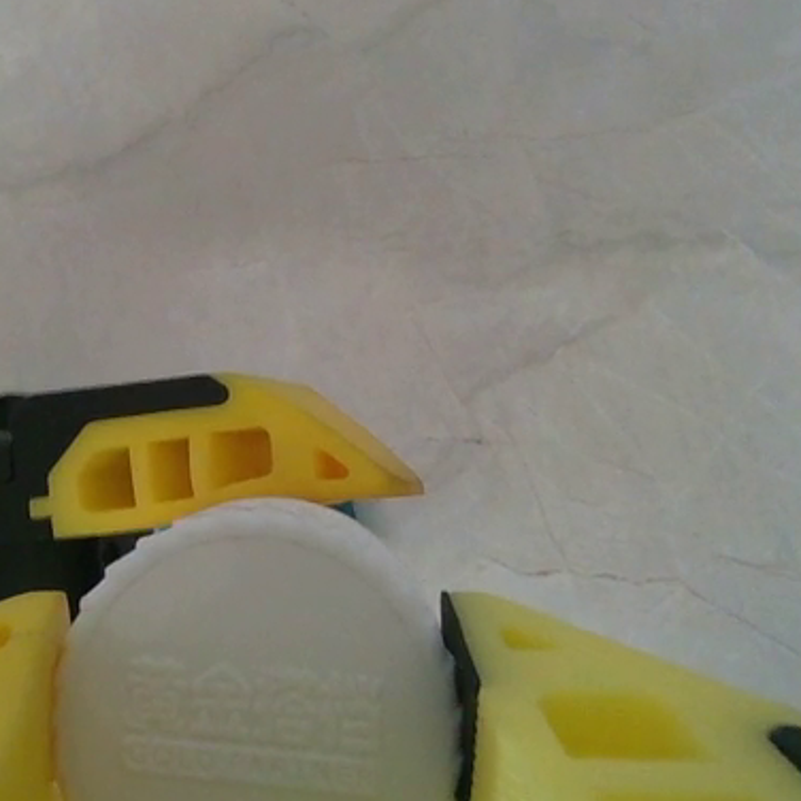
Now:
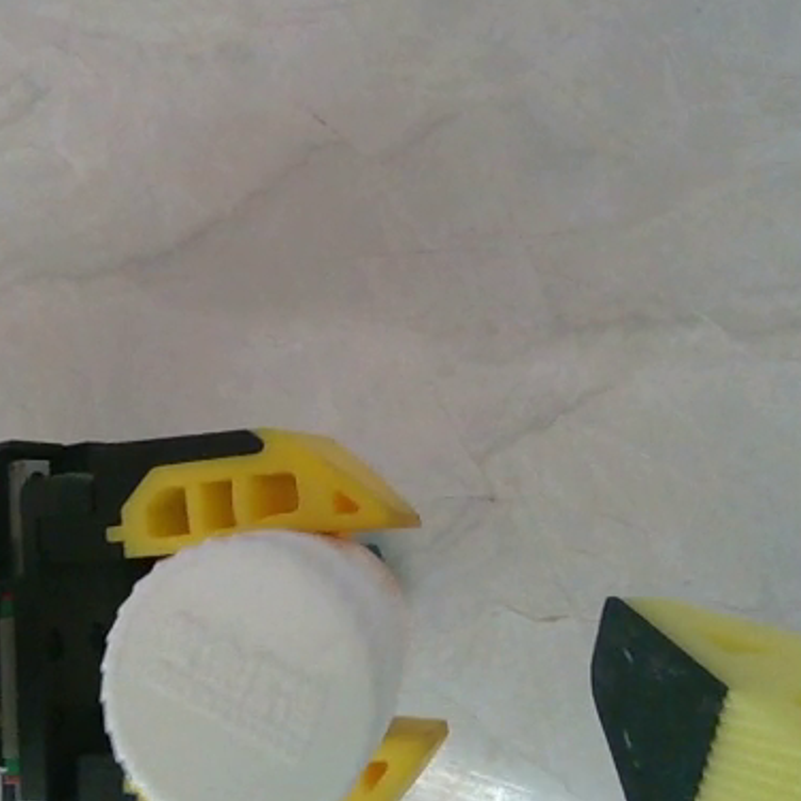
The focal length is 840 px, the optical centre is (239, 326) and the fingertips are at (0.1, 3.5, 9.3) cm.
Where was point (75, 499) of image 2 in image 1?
out of view
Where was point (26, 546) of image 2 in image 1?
out of view
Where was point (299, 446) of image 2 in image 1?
[272, 396]
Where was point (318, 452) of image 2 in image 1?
[295, 403]
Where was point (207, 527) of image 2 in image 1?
[157, 497]
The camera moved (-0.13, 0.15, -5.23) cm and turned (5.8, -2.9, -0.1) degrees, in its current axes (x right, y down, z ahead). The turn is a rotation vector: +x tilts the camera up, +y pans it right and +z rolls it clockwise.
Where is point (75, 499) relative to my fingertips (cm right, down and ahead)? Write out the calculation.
Match in image 1: out of view, so can't triangulate
Estimated depth ≈ 19.0 cm
Right of the camera = (x - centre x) * depth / focal length = (75 - 239) * 19.0 / 840 = -3.7 cm
Down from the camera = (y - centre y) * depth / focal length = (499 - 326) * 19.0 / 840 = 3.9 cm
From the fingertips = (right, down, depth) - fingertips = (-3.7, 3.9, 19.0) - (0.1, 3.5, 9.3) = (-3.8, 0.4, 9.7) cm
Would closing now pinch that exact spot? no
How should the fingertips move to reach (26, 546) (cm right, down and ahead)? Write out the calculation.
Match in image 1: out of view, so can't triangulate
Estimated depth ≈ 19.2 cm
Right of the camera = (x - centre x) * depth / focal length = (26 - 239) * 19.2 / 840 = -4.9 cm
Down from the camera = (y - centre y) * depth / focal length = (546 - 326) * 19.2 / 840 = 5.0 cm
From the fingertips = (right, down, depth) - fingertips = (-4.9, 5.0, 19.2) - (0.1, 3.5, 9.3) = (-5.0, 1.5, 9.9) cm
Would closing now pinch that exact spot? no
